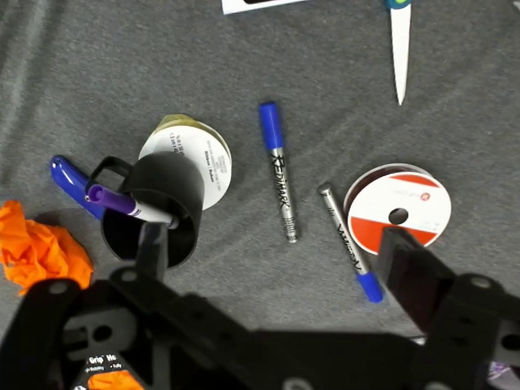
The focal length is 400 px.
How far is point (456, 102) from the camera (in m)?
0.395
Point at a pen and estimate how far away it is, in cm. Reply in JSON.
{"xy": [366, 278], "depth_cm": 48.2}
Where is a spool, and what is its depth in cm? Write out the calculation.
Location: (395, 196)
Edges: (346, 215), (449, 198)
Apparent size = √((449 − 346)² + (215 − 198)²) = 104 px
Physical size ≈ 10.7 cm
Depth = focal length × physical size / apparent size = 400 × 10.7 / 104 = 41.2 cm
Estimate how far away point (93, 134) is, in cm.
43.7
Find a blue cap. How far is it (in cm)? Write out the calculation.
Location: (268, 107)
Edges: (266, 101), (275, 148)
Apparent size = √((275 − 266)² + (148 − 101)²) = 48 px
Physical size ≈ 4.8 cm
Depth = focal length × physical size / apparent size = 400 × 4.8 / 48 = 40.0 cm
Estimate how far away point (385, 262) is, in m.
0.156
